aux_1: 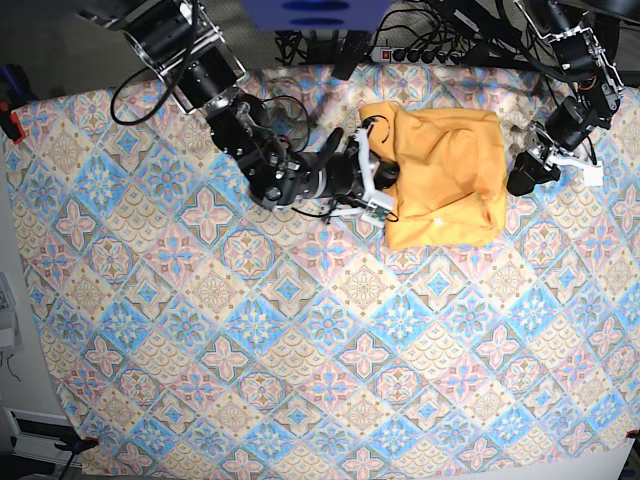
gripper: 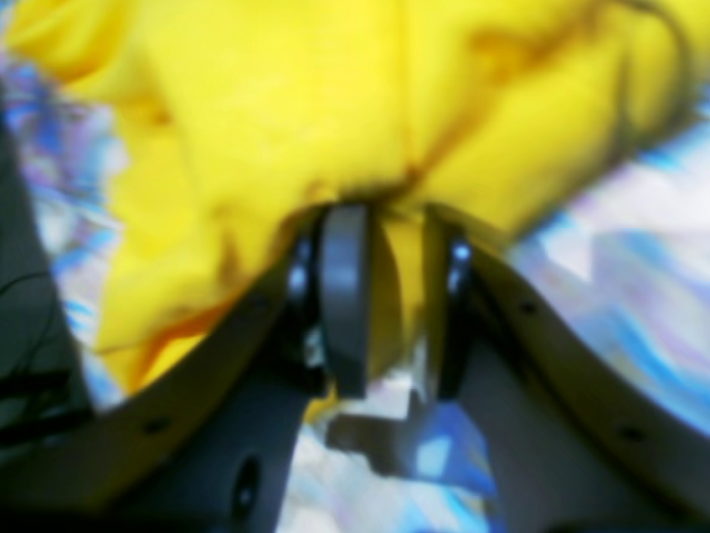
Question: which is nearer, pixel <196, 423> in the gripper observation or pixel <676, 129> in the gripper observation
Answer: pixel <196, 423> in the gripper observation

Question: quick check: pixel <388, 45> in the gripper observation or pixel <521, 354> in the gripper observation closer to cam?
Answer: pixel <521, 354> in the gripper observation

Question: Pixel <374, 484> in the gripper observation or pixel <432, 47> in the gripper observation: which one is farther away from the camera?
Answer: pixel <374, 484> in the gripper observation

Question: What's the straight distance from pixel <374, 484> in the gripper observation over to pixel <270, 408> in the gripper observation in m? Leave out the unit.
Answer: 0.104

